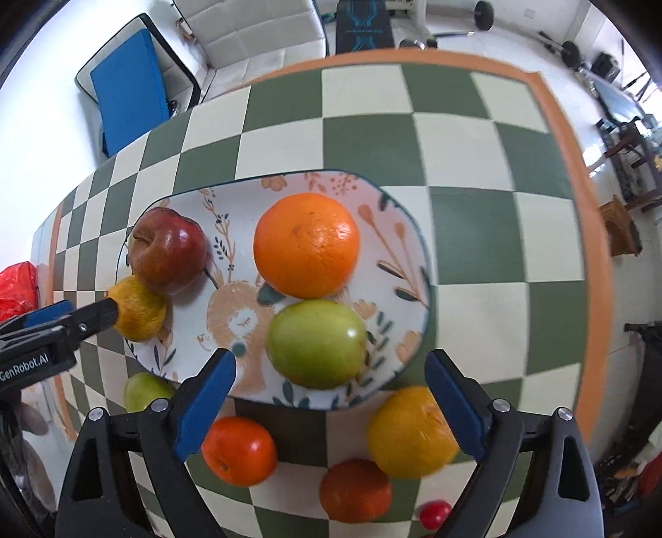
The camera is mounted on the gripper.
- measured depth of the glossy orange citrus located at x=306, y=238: 12.7 centimeters
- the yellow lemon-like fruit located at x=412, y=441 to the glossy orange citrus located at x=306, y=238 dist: 12.3 centimeters
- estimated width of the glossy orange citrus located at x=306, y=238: 5.9 centimeters
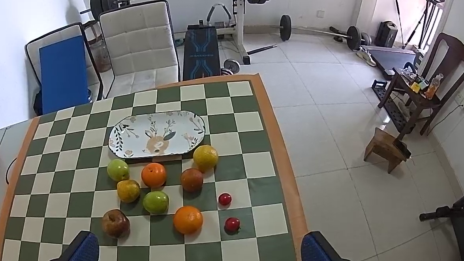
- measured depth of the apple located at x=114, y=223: 49.8 centimeters
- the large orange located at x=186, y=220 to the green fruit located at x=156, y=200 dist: 8.3 centimeters
